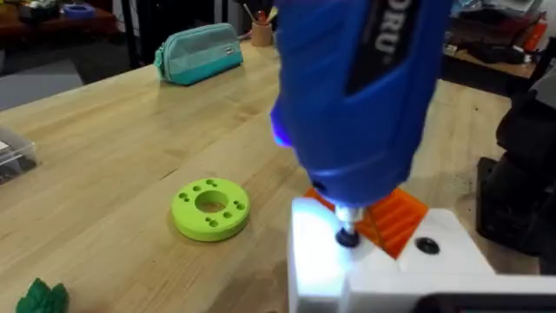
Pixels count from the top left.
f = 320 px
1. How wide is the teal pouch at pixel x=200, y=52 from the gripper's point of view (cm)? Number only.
10
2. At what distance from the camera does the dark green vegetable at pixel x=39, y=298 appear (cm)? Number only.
26
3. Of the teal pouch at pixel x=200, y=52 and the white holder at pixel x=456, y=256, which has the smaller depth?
white holder
